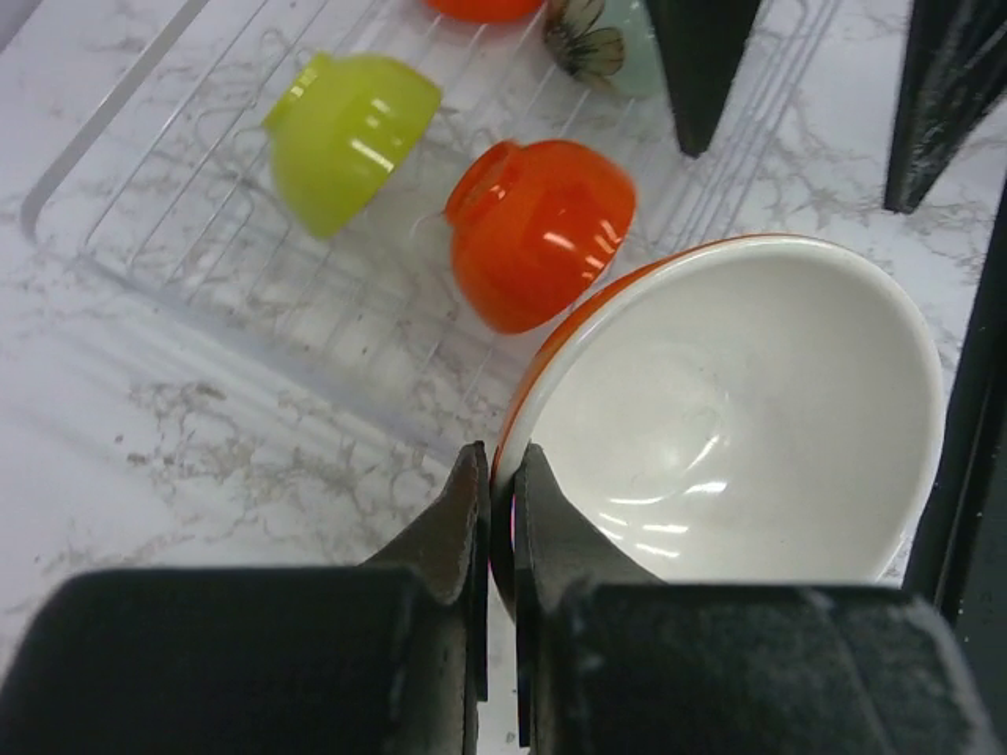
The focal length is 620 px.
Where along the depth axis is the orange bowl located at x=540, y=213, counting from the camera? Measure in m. 0.293
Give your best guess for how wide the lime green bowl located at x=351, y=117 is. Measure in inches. 3.7
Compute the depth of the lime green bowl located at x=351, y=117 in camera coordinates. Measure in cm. 31.1
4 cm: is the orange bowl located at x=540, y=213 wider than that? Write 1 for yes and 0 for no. 1
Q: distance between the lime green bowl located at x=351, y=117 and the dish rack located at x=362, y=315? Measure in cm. 12.8
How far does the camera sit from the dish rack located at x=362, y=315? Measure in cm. 39.9
